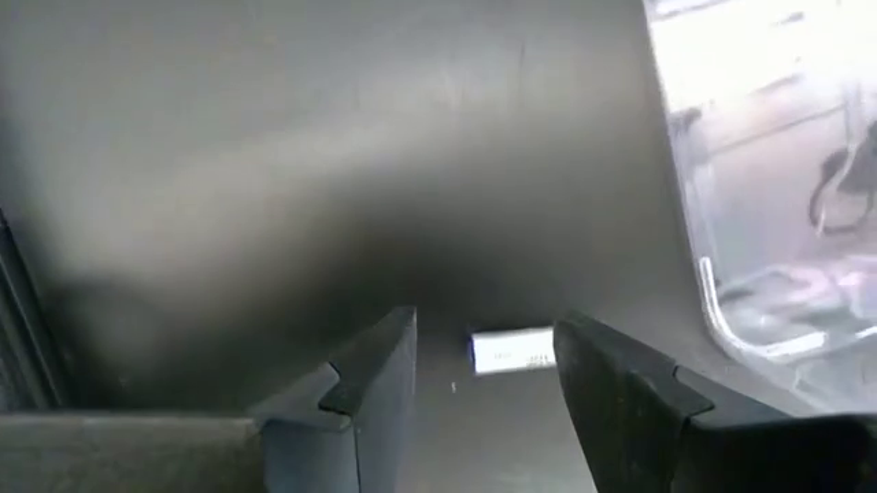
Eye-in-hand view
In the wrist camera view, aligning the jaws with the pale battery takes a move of 0.5 in to the right and 0.9 in down.
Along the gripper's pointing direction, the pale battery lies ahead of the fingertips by 1.0 in.
